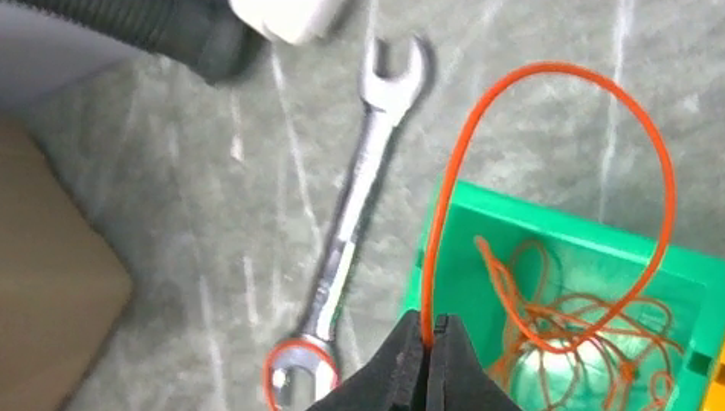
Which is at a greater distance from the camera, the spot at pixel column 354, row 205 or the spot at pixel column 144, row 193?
the spot at pixel column 144, row 193
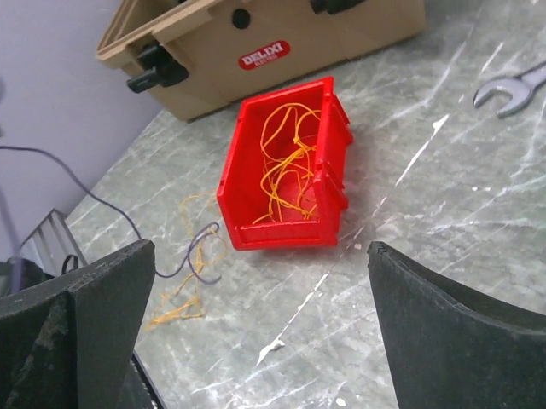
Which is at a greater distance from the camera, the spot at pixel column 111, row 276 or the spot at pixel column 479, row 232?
the spot at pixel column 479, row 232
